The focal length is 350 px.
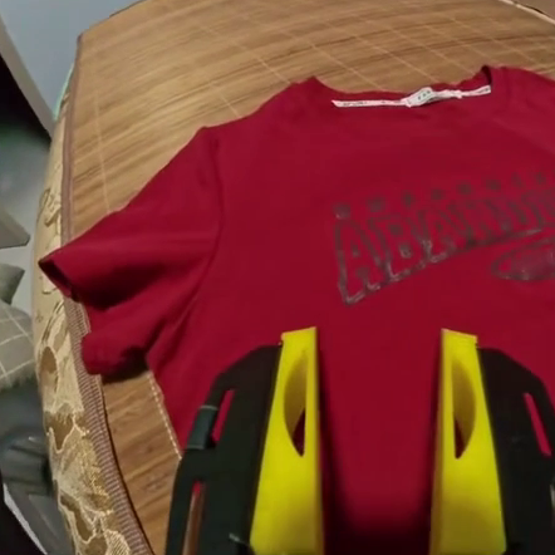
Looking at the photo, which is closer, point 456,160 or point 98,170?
point 456,160

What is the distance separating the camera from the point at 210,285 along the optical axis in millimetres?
220

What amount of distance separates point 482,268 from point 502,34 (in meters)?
0.489

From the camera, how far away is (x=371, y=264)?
0.689 ft

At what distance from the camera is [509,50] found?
37.8 centimetres

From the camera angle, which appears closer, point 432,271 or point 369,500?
point 369,500

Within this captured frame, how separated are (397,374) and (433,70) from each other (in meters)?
0.368

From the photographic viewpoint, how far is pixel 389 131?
286 millimetres

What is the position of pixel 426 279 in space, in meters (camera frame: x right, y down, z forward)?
(0.087, -0.001, 0.197)

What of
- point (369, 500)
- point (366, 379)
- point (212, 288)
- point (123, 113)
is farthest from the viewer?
point (123, 113)

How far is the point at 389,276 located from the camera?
0.666 ft

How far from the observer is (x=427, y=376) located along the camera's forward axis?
165mm

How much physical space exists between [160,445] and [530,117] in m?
0.405

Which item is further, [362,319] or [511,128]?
[511,128]

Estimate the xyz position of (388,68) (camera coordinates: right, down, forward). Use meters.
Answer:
(0.113, -0.249, 0.369)

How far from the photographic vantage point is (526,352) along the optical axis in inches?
6.28

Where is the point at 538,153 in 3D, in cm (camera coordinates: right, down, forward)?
(21.3, -11.9, 24.3)

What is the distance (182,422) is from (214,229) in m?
0.127

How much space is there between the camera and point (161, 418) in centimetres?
18.7

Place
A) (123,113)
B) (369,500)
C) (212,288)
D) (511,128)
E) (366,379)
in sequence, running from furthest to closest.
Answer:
(123,113)
(511,128)
(212,288)
(366,379)
(369,500)

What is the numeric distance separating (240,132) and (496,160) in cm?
21.8

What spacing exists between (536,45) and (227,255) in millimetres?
557

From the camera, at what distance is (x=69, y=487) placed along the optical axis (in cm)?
18.9
